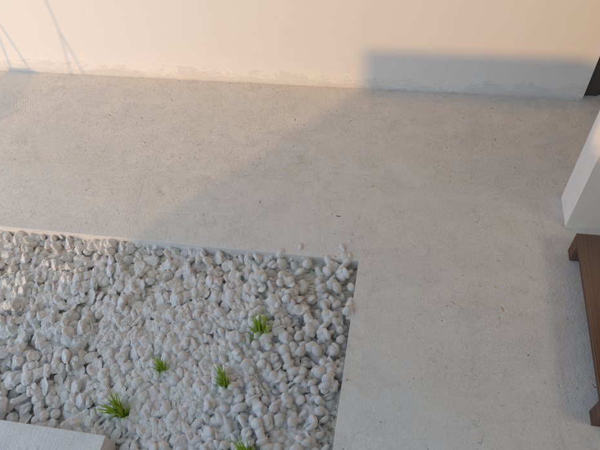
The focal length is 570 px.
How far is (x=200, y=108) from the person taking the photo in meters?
2.88

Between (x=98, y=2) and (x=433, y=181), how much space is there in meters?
1.79

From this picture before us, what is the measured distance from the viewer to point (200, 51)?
114 inches

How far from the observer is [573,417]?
1725 mm

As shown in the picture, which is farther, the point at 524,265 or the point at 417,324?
the point at 524,265

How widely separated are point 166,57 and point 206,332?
61.9 inches

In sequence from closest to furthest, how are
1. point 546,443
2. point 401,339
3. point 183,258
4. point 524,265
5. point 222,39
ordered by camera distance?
point 546,443 < point 401,339 < point 524,265 < point 183,258 < point 222,39

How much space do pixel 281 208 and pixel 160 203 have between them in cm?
53

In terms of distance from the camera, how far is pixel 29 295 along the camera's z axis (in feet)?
7.22

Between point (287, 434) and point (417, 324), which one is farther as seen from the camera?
point (417, 324)

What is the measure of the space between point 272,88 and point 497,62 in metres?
1.08

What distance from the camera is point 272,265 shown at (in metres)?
2.20

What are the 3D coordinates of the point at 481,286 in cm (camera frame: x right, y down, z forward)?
(67, 23, 207)

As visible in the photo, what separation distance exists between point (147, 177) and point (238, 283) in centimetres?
74

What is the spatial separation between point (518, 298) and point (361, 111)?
3.98ft

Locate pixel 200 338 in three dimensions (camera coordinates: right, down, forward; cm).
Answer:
(-36, 41, 202)

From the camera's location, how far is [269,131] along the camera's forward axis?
273 centimetres

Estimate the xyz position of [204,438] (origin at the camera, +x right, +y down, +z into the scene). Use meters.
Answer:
(-0.31, 0.69, 1.77)

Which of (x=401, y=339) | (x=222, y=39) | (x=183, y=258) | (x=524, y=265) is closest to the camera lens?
(x=401, y=339)

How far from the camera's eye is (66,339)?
2052mm

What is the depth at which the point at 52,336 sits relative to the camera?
6.80 feet

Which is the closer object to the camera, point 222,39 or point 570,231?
point 570,231

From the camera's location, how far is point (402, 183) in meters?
2.45
